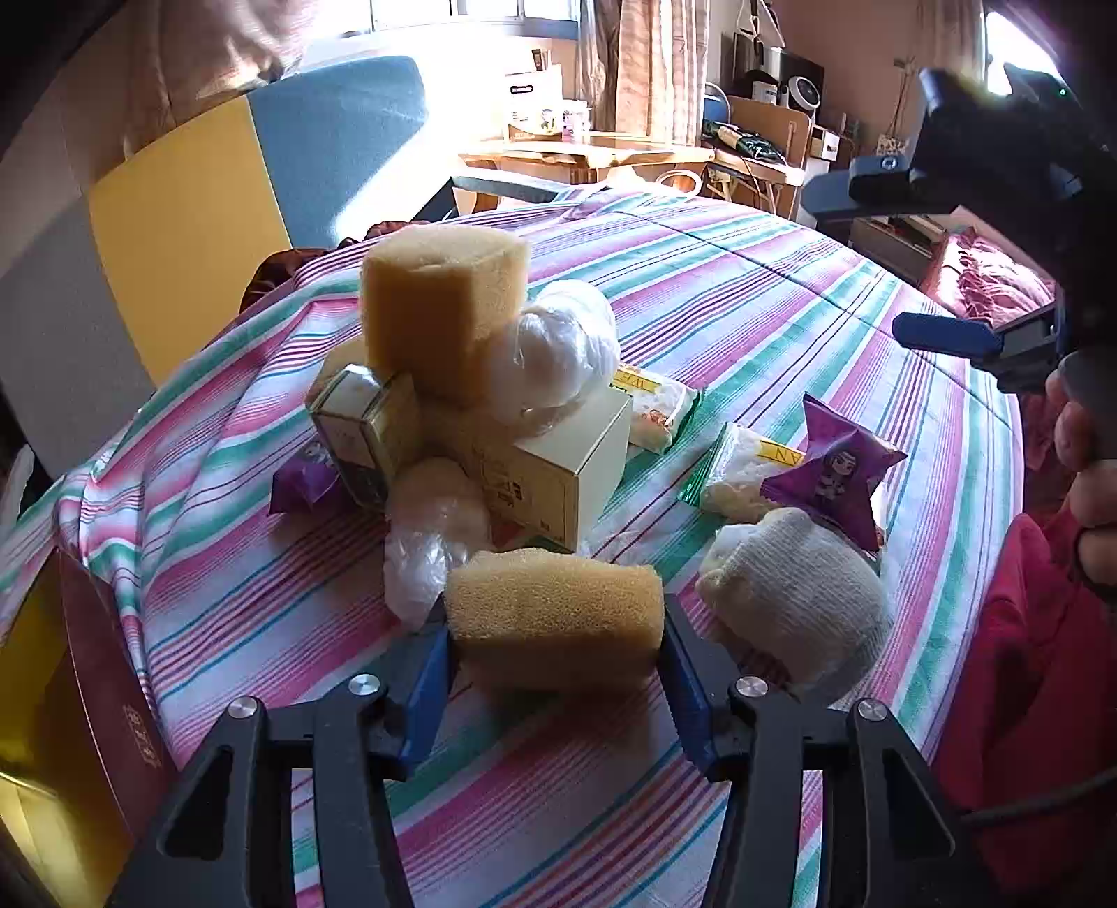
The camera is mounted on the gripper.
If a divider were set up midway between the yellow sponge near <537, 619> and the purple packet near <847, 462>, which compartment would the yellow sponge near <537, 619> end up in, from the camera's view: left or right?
left
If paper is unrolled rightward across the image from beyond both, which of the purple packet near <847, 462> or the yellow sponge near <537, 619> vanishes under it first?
the yellow sponge
